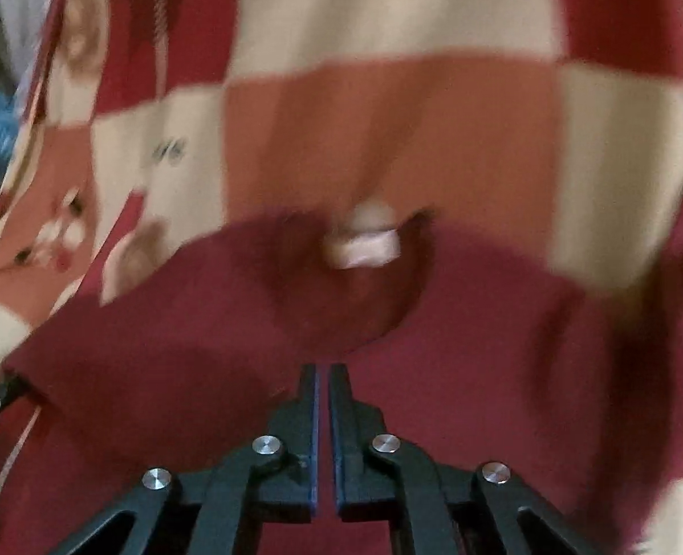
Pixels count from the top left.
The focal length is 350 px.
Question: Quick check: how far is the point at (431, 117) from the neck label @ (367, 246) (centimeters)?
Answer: roughly 9.0 cm

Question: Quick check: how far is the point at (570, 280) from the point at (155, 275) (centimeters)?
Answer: roughly 31.8 cm

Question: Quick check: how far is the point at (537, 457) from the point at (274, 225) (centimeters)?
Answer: roughly 22.8 cm

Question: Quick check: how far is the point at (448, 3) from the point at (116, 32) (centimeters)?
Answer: roughly 37.1 cm

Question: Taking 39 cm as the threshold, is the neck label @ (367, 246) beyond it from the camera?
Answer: no

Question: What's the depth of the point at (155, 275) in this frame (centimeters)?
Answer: roughly 28.3 cm

